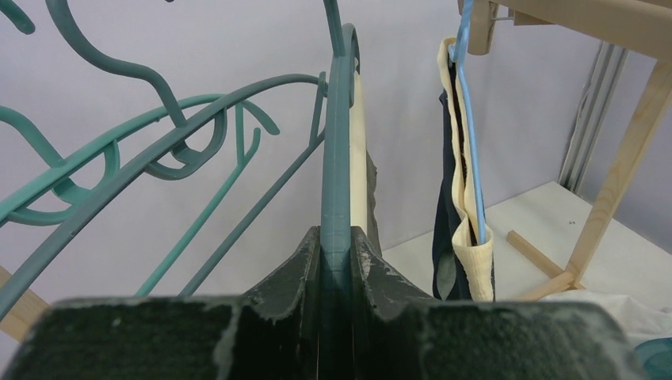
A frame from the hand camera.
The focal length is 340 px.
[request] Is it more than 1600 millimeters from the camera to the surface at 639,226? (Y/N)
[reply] N.
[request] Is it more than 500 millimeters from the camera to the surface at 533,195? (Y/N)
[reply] Y.
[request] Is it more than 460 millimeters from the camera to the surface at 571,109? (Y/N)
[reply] Y.
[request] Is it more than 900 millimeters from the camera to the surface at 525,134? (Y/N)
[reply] N.
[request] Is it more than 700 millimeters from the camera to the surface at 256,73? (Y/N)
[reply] N.
